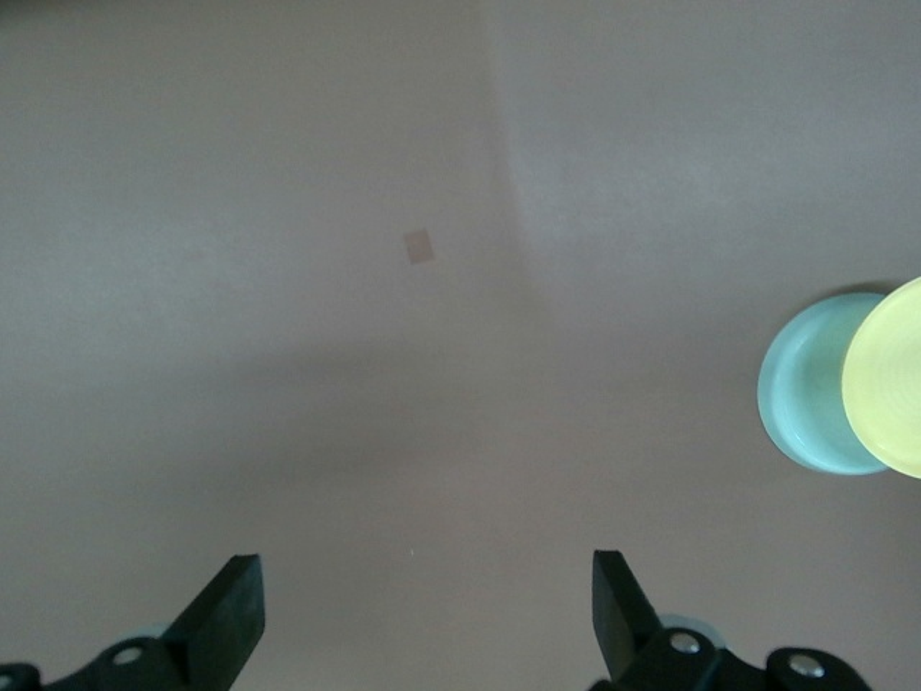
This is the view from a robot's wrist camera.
1. How far away along the pointing direction is the yellow plate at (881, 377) from the gripper fingertips, in centimetres?
26.4
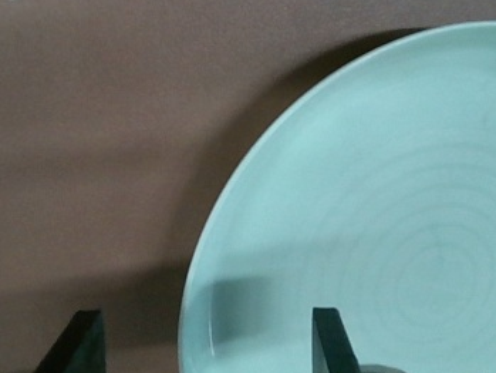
2. How far away along the pointing direction is the plate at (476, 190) from the gripper fingertips, in centimetres?
2.9
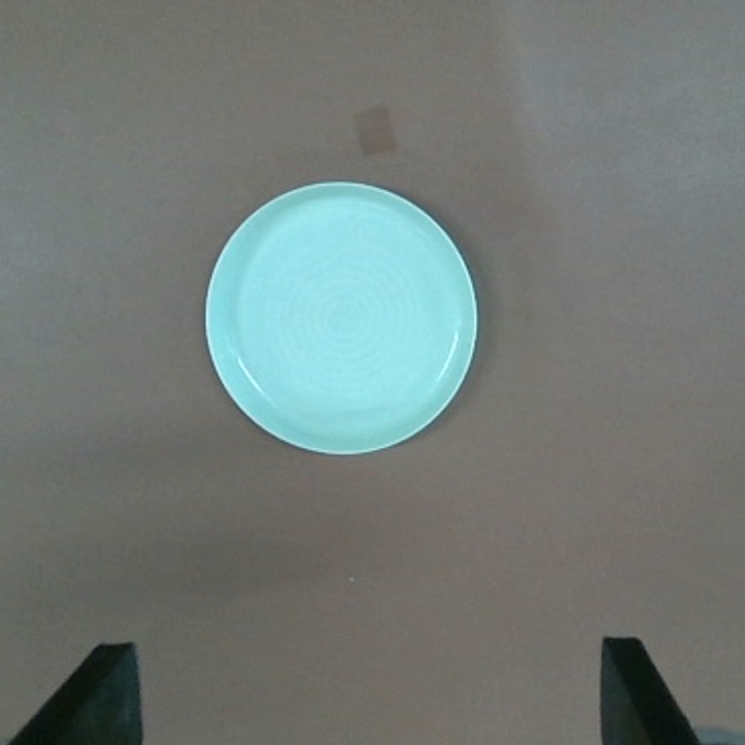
3. How far away along the pointing direction is the plate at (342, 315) from the gripper fingertips, in centimetres?
39.0
